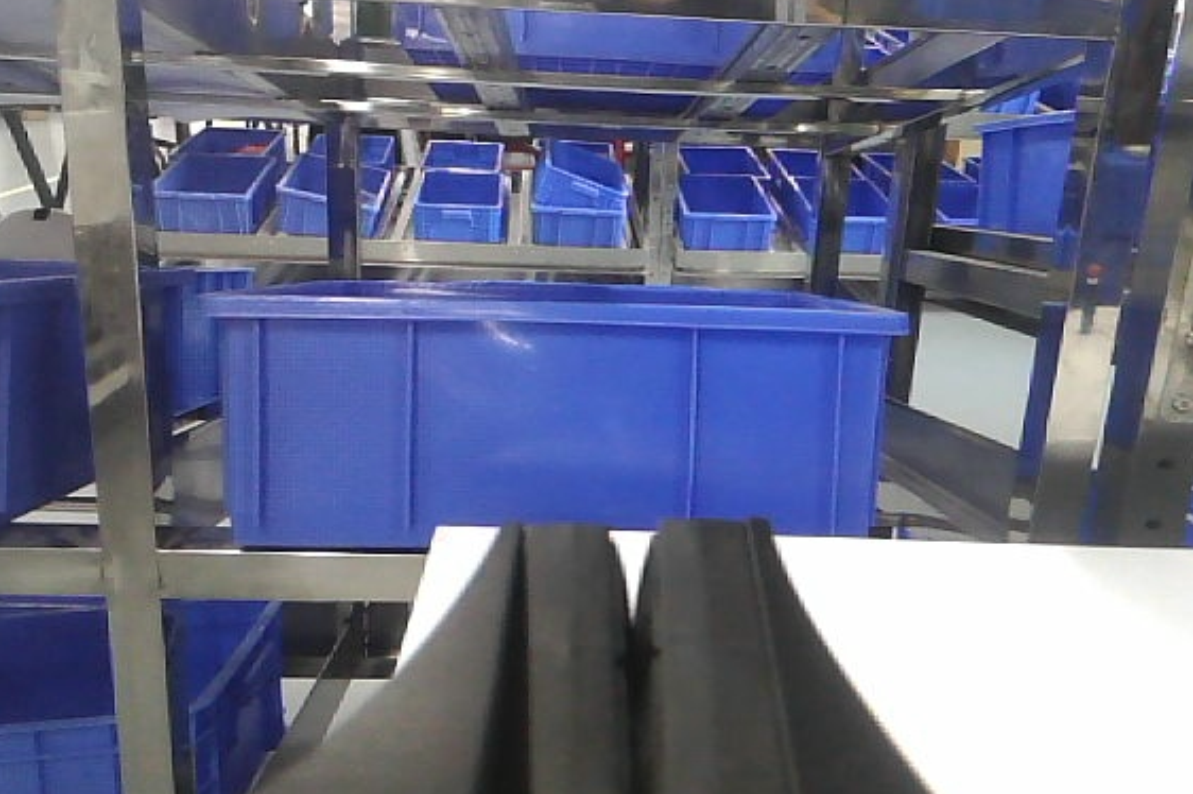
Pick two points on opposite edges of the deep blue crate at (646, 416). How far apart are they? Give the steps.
Real span ≈ 44.1 cm
Opposite edges: (226, 416), (884, 416)
Apparent span = 884 - 226 = 658 px
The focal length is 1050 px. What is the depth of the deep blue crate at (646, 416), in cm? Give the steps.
Distance from the camera = focal length × real span / apparent span = 1050 × 44.1 / 658 = 70.4 cm
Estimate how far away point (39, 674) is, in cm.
120.9
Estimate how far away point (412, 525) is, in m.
0.704
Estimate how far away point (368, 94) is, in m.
1.073
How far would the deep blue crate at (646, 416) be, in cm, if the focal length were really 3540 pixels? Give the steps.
Distance from the camera = focal length × real span / apparent span = 3540 × 44.1 / 658 = 237.3 cm
